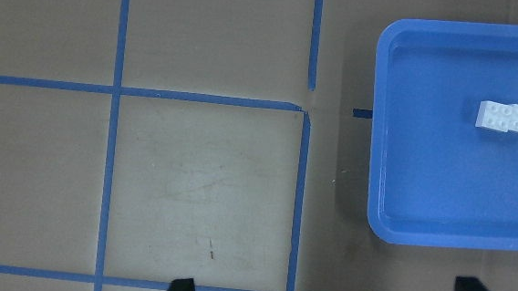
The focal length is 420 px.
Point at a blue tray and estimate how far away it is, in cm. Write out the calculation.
Pixel: (454, 183)
Endpoints: (474, 247), (486, 24)
Size in the image = √((486 - 474)² + (247 - 24)²) = 223 px
Physical size ≈ 26.1 cm
Distance = focal length · physical size / size in the image = 420 · 26.1 / 223 = 49.2 cm
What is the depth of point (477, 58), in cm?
52.4
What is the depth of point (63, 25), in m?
0.525
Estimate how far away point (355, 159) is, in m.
0.525
